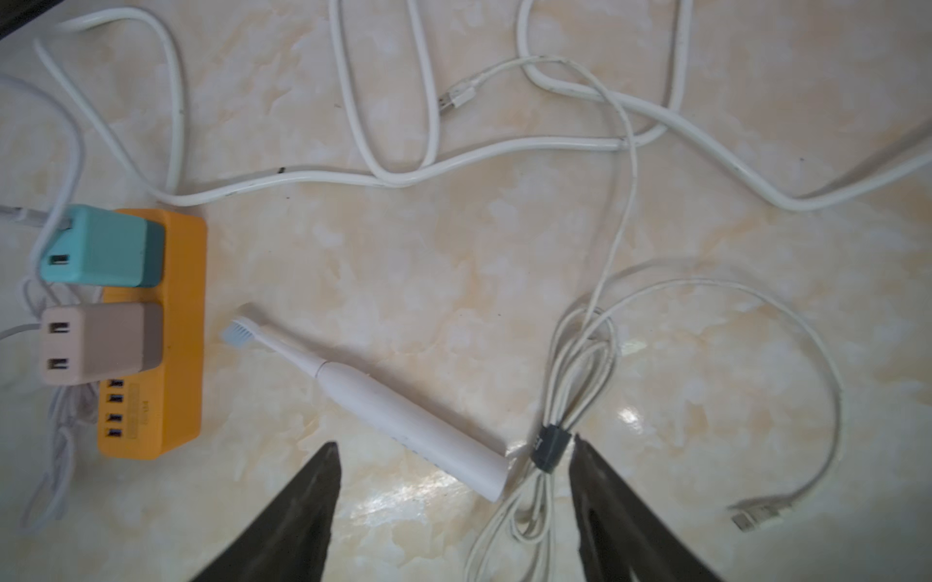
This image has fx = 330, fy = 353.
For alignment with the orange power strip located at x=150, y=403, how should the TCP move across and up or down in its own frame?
The gripper should go 8 in left and 3 in down.
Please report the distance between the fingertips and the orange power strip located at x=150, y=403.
9 in, roughly.
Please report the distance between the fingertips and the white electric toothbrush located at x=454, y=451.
5 in, roughly.
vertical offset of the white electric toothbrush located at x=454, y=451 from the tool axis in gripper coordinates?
Go 4 in down.
